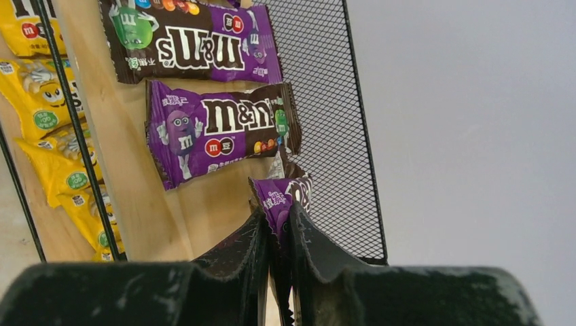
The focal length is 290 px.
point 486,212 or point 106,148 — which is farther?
point 486,212

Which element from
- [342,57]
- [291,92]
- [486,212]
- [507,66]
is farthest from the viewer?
[486,212]

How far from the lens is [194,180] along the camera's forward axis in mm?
190

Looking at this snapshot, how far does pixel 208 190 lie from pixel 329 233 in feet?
0.397

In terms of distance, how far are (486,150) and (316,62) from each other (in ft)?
0.701

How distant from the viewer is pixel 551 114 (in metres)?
0.270

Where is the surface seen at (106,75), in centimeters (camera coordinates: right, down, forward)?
(-9.7, -4.8, 15.6)

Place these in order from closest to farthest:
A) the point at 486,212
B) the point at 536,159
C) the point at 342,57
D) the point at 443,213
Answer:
the point at 342,57 < the point at 536,159 < the point at 486,212 < the point at 443,213

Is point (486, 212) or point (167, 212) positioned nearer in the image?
point (167, 212)

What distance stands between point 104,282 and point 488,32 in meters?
0.338

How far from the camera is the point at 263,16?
235 millimetres

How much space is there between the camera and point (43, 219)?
0.822ft

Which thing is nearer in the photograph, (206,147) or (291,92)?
(206,147)

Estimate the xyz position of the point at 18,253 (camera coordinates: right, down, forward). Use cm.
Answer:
(-22.9, 7.5, 24.6)

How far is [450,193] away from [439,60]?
0.157 meters

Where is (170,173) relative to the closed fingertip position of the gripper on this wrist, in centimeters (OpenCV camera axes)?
(-6.5, -1.5, 2.1)

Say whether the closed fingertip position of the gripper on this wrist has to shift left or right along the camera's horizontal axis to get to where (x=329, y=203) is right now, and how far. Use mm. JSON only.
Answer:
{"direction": "right", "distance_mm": 40}

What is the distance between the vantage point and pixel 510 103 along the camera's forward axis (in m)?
0.282

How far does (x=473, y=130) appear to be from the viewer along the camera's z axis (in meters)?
0.308

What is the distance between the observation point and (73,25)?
14.7 cm

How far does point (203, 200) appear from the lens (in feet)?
0.638

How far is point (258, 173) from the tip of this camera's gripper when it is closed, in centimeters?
8.4

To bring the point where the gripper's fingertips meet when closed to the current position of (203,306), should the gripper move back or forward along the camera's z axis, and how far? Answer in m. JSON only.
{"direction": "back", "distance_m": 0.109}

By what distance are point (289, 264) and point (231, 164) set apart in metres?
0.121

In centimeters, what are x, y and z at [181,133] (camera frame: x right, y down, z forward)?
(-6.2, -1.8, 17.1)

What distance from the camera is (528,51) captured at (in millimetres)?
258

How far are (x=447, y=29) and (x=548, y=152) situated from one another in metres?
0.156
